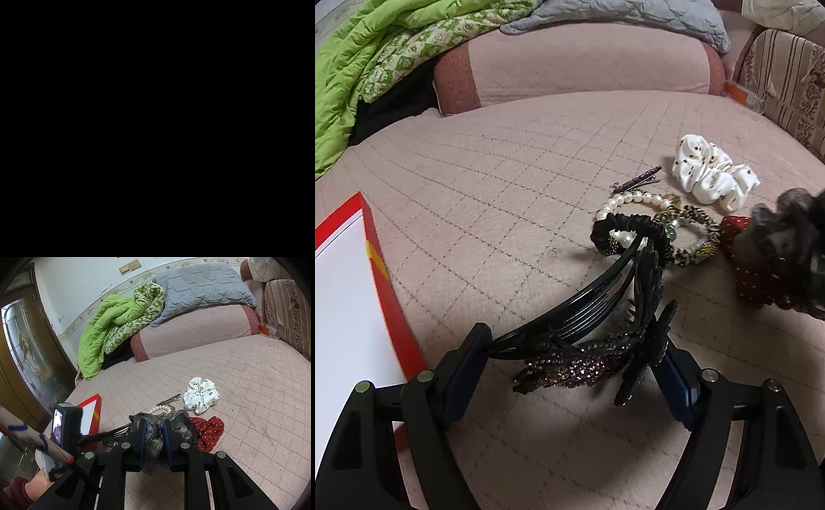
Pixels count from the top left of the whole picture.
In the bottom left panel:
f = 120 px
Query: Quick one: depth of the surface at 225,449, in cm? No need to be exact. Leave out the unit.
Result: 15
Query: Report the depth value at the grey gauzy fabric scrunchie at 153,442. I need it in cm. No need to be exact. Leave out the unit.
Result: 10
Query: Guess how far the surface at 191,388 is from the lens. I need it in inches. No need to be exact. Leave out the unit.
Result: 11
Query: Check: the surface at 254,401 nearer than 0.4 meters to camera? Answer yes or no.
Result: yes
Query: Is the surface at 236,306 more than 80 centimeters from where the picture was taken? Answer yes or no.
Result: no
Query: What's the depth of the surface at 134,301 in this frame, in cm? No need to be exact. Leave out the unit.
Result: 62
